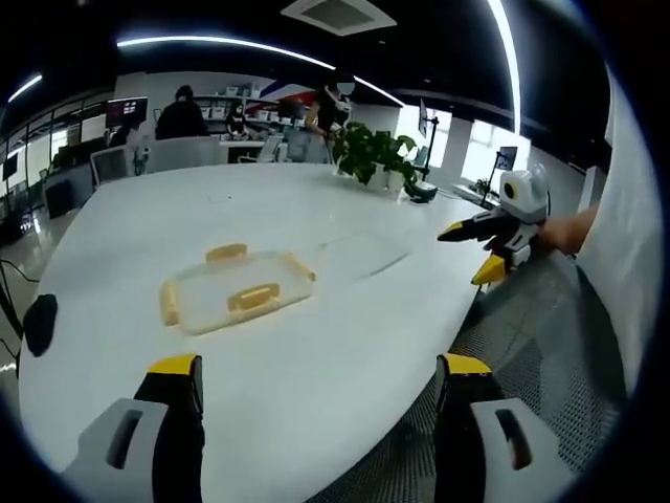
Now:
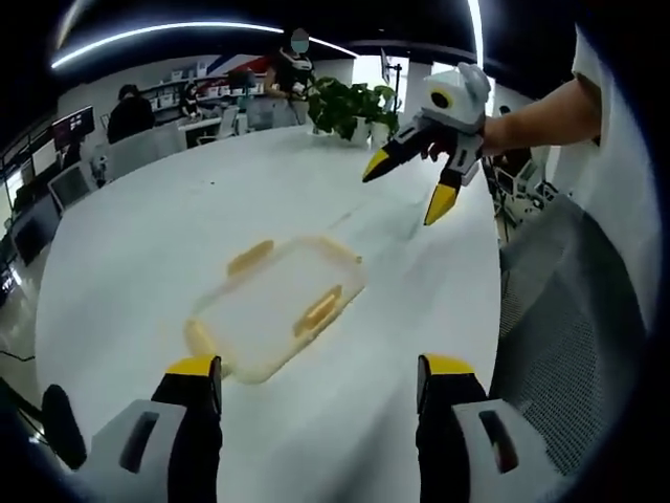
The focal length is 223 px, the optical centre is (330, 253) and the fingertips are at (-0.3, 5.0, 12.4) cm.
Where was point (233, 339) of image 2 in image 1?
[189, 304]
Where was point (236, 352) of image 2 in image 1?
[188, 312]
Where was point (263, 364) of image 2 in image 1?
[201, 325]
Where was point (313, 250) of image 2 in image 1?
[280, 262]
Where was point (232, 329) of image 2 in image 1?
[193, 297]
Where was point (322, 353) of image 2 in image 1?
[251, 332]
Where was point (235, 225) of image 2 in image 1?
[231, 232]
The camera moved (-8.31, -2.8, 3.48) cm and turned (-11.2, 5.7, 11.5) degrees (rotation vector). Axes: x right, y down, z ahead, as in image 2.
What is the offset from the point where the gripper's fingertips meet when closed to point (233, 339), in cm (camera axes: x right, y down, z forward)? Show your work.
Same point in image 1: (189, 304)
Lens distortion: too large to triangulate
Depth: about 17.4 cm
Right of the camera: about -8.7 cm
Down from the camera: about 7.7 cm
Offset = (right, down, depth) - fingertips = (-8.7, 7.7, 17.4) - (-0.3, 5.0, 12.4) = (-8.4, 2.7, 5.0) cm
Between the fingers? no
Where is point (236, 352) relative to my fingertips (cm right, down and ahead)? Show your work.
Same point in image 1: (188, 312)
Lens distortion: too large to triangulate
Depth: about 16.5 cm
Right of the camera: about -8.1 cm
Down from the camera: about 8.5 cm
Offset = (right, down, depth) - fingertips = (-8.1, 8.5, 16.5) - (-0.3, 5.0, 12.4) = (-7.8, 3.5, 4.1) cm
Between the fingers? no
